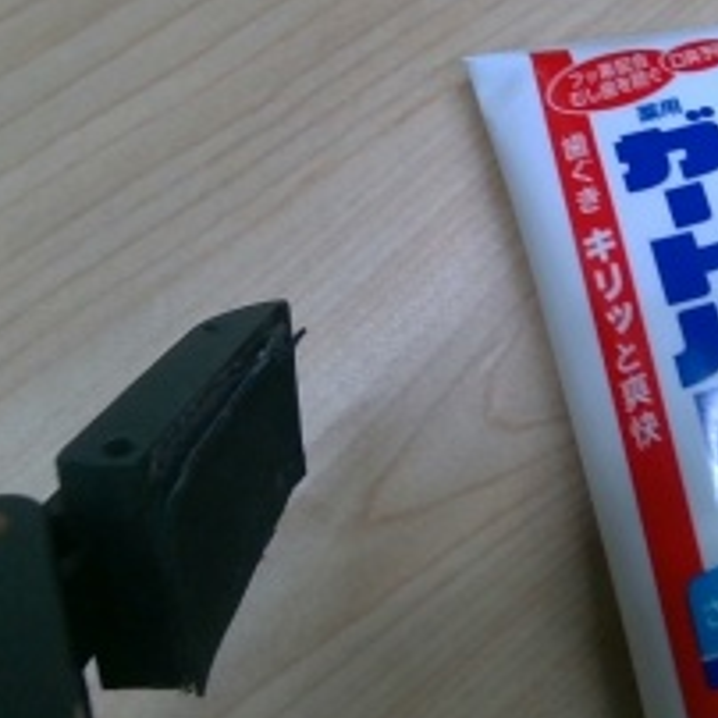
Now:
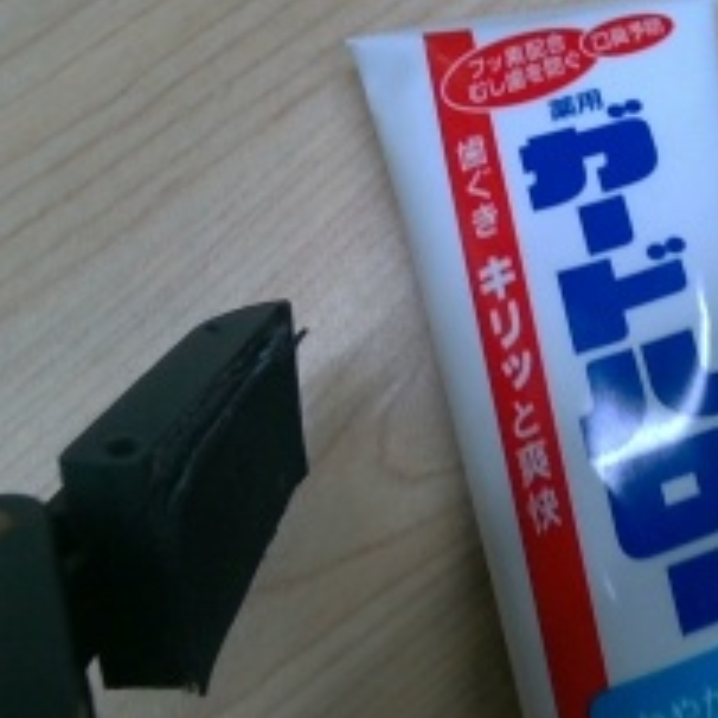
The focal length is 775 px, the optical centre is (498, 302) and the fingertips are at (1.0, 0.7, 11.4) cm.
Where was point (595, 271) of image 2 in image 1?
[680, 241]
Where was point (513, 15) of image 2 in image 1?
[599, 40]
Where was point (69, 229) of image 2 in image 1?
[223, 211]
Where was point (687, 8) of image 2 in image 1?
out of view
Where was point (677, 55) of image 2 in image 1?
out of view
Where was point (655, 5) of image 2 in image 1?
out of view
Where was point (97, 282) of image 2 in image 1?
[246, 256]
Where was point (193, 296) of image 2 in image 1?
[328, 268]
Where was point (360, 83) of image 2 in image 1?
[473, 93]
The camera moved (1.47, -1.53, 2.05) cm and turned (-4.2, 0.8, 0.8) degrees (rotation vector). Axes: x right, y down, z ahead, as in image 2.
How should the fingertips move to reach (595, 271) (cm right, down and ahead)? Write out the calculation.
Match in image 1: (680, 241)
Lens distortion: small
Without the rotation = (680, 241) rotated by (4.2, -0.8, -0.8) degrees = (669, 181)
Shift in y = 181 − 271 = -90 px
Pixels from centre = 181 − 302 = -121 px
Depth = (focal length × move down − pixels from centre × move ahead) ÷ shift = (775 × (-1.53) − (-121) × 2.05) ÷ (-90) = (-1185.75 − (-248.05)) ÷ (-90) = -937.7 ÷ (-90) = 10.4 cm
Right of the camera = (x − centre x) × depth ÷ focal length = (595 − 498) × 10.4 ÷ 775 = 1.3 cm
Down from the camera = (y − centre y) × depth ÷ focal length = (271 − 302) × 10.4 ÷ 775 = -0.4 cm
From the fingertips = (right, down, depth) − fingertips = (1.3, -0.4, 10.4) − (1.0, 0.7, 11.4) = (0.3, -1.1, -1.0) cm
Is that point where the fingertips would close? maybe
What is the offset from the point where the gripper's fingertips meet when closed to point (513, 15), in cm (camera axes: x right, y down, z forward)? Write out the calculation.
Match in image 1: (599, 40)
Lens distortion: small
Without the rotation = (599, 40) rotated by (4.2, -0.8, -0.8) degrees = (587, -26)
Shift in x = 587 − 513 = 74 px
Pixels from centre = 587 − 498 = 89 px
Depth = (focal length × move right − pixels from centre × move ahead) ÷ shift = (775 × 1.47 − 89 × 2.05) ÷ 74 = (1139.25 − 182.45) ÷ 74 = 956.8 ÷ 74 = 12.9 cm
Right of the camera = (x − centre x) × depth ÷ focal length = (513 − 498) × 12.9 ÷ 775 = 0.2 cm
Down from the camera = (y − centre y) × depth ÷ focal length = (15 − 302) × 12.9 ÷ 775 = -4.8 cm
From the fingertips = (right, down, depth) − fingertips = (0.2, -4.8, 12.9) − (1.0, 0.7, 11.4) = (-0.8, -5.5, 1.5) cm
Is that point where the fingertips would close? no
